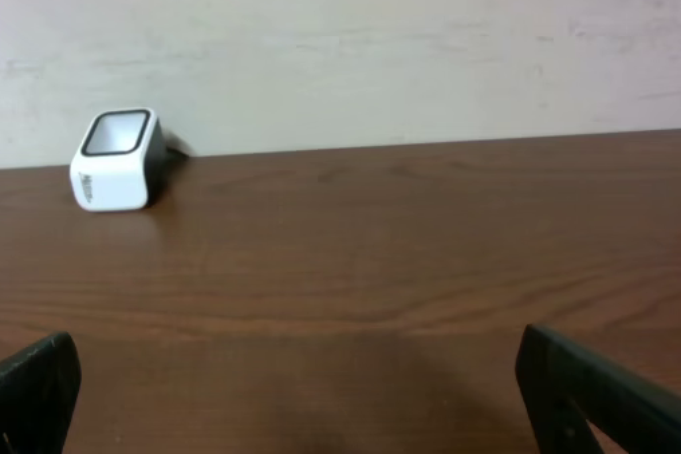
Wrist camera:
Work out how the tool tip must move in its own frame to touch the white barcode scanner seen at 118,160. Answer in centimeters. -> 19.5 cm left, 7.7 cm down, 38.8 cm forward
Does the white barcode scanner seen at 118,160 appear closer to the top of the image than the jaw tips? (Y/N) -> Y
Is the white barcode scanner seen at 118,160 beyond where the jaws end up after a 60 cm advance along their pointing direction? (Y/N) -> N
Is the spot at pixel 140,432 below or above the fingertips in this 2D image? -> below
